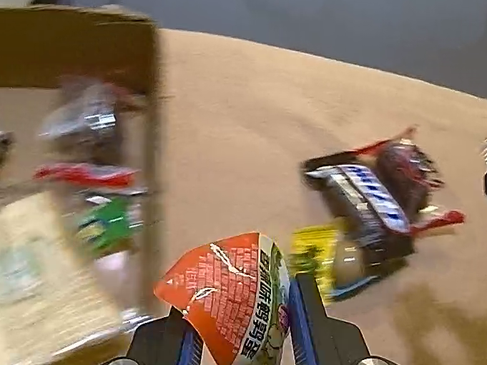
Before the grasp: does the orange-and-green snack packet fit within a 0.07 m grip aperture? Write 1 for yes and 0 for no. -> 1
